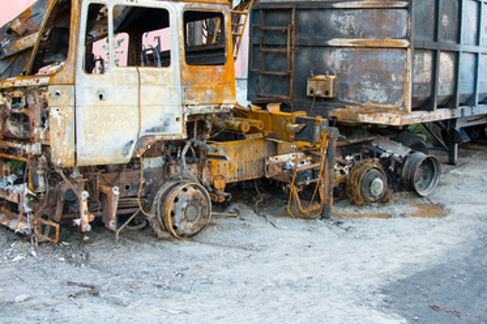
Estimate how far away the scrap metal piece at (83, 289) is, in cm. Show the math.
Opposite edges: (68, 294), (99, 294)
Actual size ≈ 23.1 cm
Apparent size = 99 − 68 = 31 px
Focal length ≈ 500 px
Depth = focal length × actual size / apparent size = 500 × 23.1 / 31 = 372.6 cm
